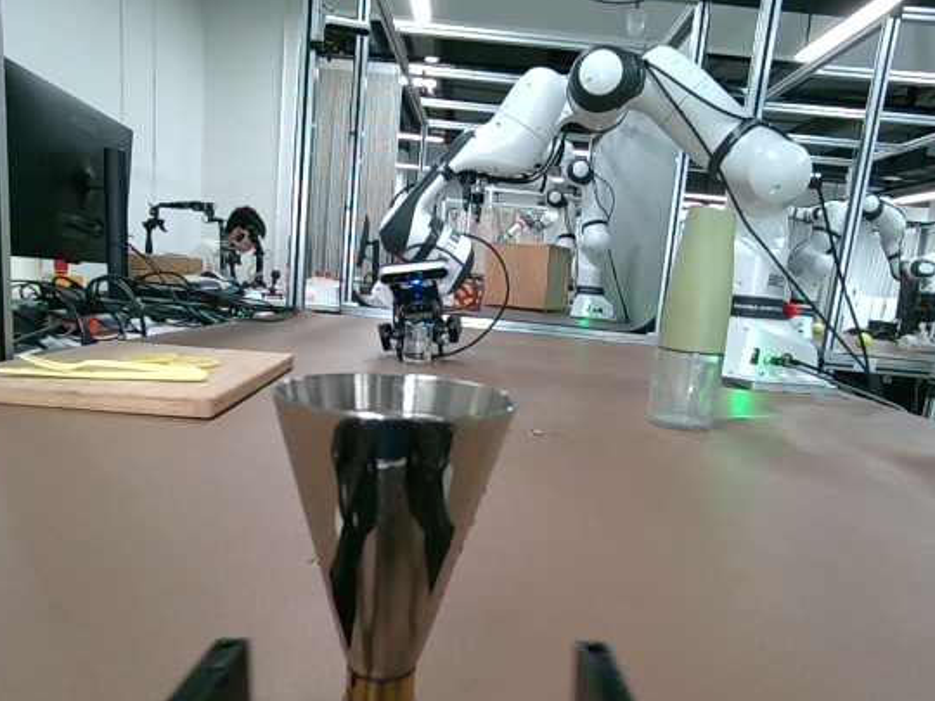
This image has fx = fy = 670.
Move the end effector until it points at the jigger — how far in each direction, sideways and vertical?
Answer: The move is 0.0 centimetres to the left and 5.9 centimetres up.
